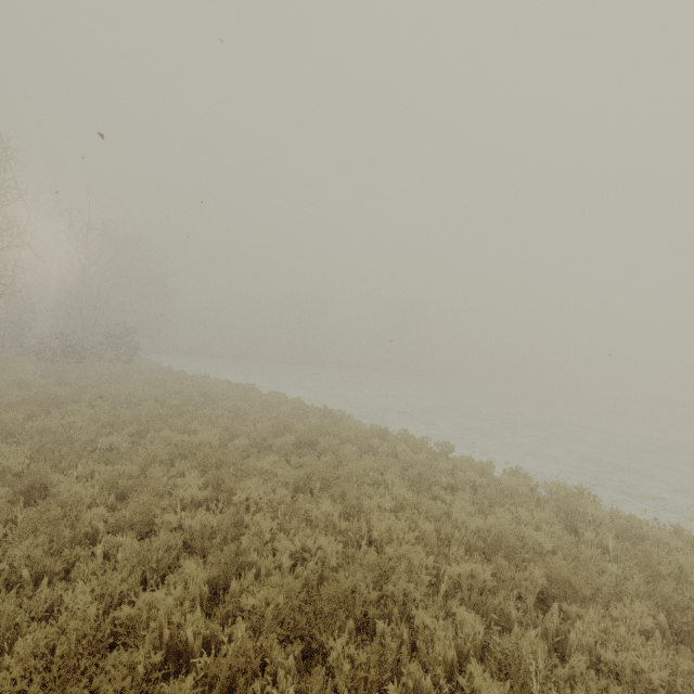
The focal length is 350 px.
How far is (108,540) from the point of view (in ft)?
15.7

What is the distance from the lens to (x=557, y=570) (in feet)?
16.5

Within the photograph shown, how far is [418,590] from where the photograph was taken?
434cm

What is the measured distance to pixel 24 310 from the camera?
31625 millimetres

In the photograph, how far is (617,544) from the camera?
18.4 feet

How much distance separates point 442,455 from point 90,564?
334 inches

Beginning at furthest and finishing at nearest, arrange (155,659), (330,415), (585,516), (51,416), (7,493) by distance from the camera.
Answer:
(330,415) → (51,416) → (585,516) → (7,493) → (155,659)

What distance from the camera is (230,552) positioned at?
4.40m

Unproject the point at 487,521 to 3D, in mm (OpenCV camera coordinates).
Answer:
(2395, 2968, 5918)

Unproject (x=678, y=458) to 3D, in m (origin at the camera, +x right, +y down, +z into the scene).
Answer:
(14.62, 4.90, 15.31)

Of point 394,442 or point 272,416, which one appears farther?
point 272,416

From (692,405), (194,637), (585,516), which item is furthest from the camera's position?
(692,405)

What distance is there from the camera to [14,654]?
2.94m

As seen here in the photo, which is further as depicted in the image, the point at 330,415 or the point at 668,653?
the point at 330,415

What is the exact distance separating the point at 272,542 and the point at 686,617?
5387 millimetres

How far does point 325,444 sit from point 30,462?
645cm

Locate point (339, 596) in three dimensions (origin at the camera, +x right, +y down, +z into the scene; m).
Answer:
(-0.08, 2.75, 3.82)

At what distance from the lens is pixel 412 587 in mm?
4070

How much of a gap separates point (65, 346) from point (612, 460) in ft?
103

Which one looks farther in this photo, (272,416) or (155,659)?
(272,416)
